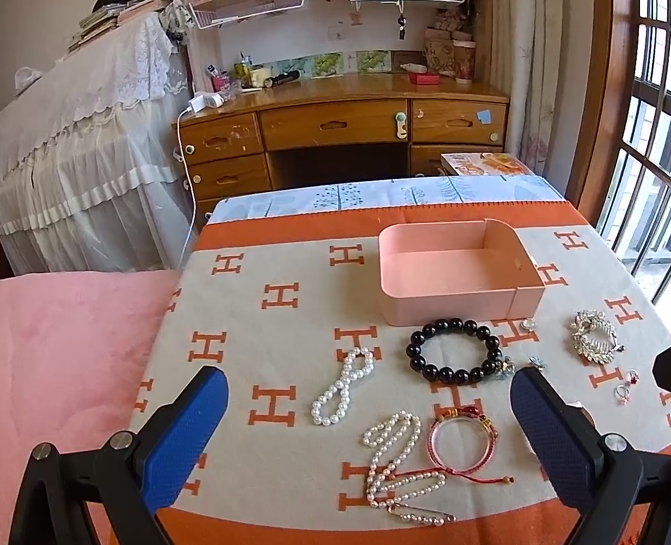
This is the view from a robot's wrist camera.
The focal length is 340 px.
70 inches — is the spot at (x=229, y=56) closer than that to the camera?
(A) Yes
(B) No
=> A
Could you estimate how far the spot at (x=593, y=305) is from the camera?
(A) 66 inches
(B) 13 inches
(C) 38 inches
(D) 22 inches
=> B
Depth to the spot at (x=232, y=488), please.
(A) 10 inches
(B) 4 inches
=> A
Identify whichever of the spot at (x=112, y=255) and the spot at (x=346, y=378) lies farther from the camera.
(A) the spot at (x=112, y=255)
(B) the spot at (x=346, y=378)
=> A
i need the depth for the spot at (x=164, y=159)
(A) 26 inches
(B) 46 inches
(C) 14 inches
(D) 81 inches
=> B
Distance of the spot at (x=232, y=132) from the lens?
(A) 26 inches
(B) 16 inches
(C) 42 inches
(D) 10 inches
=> C
